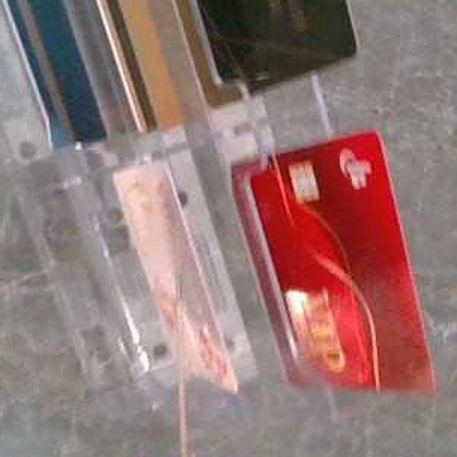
<question>Tell me how far into the scene the red card near [319, 211] sits, measured from the camera. Give it in centimetres. Roughly is fine. Use a full sentence.</question>
<answer>The red card near [319, 211] has a depth from the camera of 19 centimetres.</answer>
